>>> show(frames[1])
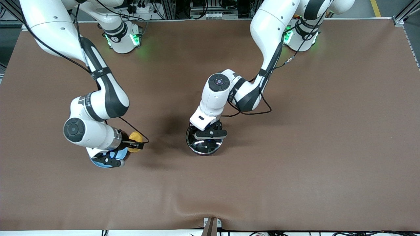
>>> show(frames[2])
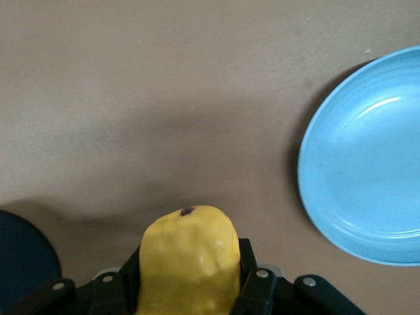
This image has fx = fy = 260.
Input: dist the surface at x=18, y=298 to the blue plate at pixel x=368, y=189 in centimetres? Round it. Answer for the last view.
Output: 36
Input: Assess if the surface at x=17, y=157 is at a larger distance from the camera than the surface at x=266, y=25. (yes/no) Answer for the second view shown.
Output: Yes.
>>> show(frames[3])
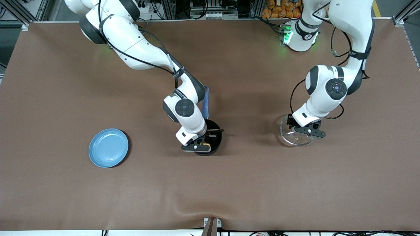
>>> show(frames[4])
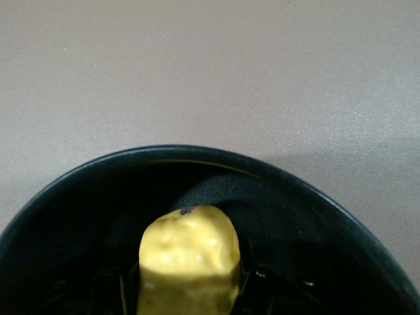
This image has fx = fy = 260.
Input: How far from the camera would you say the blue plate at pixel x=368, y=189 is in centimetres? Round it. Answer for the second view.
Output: 24
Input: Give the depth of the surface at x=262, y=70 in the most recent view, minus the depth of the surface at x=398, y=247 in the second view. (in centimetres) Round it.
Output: -9
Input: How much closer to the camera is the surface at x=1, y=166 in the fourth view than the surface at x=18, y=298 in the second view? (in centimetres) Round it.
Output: 6
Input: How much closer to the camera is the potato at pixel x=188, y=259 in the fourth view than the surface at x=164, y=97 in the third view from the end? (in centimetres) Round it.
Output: 14
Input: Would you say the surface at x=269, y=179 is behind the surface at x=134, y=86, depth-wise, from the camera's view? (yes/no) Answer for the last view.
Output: No.
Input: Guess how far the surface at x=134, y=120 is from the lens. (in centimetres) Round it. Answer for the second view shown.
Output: 26
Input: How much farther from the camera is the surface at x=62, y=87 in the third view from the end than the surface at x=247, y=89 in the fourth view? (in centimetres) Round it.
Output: 9
